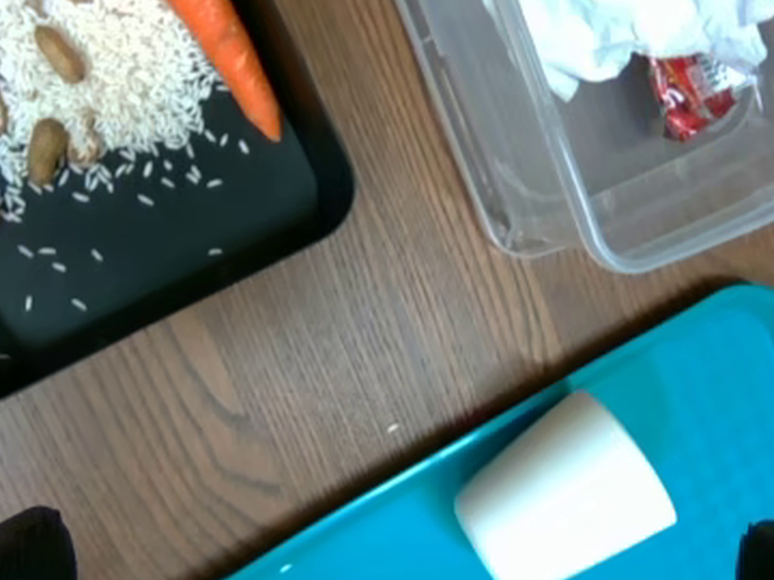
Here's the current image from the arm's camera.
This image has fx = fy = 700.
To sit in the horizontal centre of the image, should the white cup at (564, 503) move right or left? Left
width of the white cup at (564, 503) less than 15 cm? Yes
